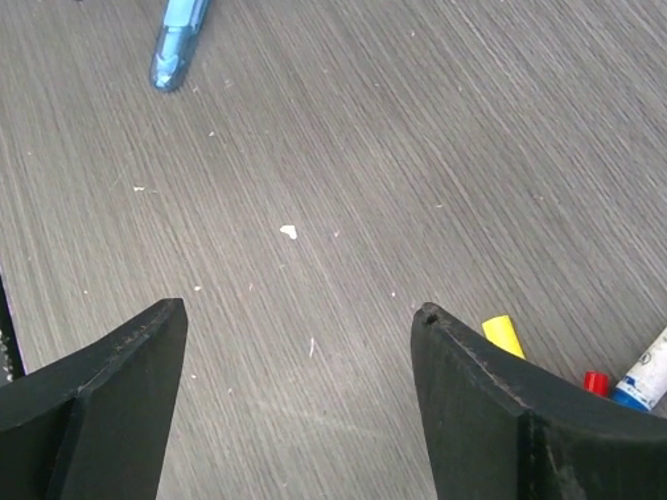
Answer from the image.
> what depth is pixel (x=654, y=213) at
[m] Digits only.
0.269
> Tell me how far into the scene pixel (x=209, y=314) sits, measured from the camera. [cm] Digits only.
31.9
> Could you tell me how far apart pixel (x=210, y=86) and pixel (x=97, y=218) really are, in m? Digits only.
0.110
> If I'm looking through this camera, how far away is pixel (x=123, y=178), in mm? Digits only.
355
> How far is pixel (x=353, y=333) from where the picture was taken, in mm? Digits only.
295
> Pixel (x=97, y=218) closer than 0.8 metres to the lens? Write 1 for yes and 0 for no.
1
